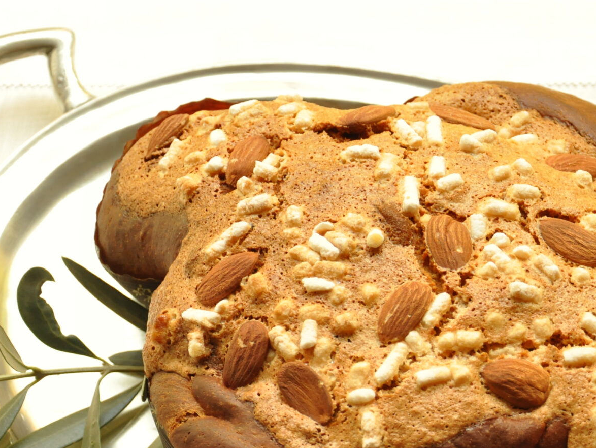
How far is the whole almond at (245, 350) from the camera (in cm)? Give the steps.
Edges: (255, 319), (234, 388)
Actual size ≈ 2.2 cm
Apparent size = √((255 − 234)² + (388 − 319)²) = 72 px
Focal length ≈ 2050 px
Distance from the camera = focal length × actual size ÷ apparent size = 2050 × 2.2 ÷ 72 = 62.6 cm
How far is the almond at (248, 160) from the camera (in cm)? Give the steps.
Edges: (265, 137), (226, 182)
Actual size ≈ 2.0 cm
Apparent size = √((265 − 226)² + (182 − 137)²) = 60 px
Distance from the camera = focal length × actual size ÷ apparent size = 2050 × 2.0 ÷ 60 = 68.3 cm
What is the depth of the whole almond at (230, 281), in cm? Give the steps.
Edges: (201, 303), (255, 252)
Actual size ≈ 2.3 cm
Apparent size = √((255 − 201)² + (303 − 252)²) = 74 px
Distance from the camera = focal length × actual size ÷ apparent size = 2050 × 2.3 ÷ 74 = 63.7 cm
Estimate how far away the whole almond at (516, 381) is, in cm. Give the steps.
Edges: (484, 383), (550, 383)
Actual size ≈ 2.0 cm
Apparent size = 550 − 484 = 66 px
Distance from the camera = focal length × actual size ÷ apparent size = 2050 × 2.0 ÷ 66 = 62.1 cm
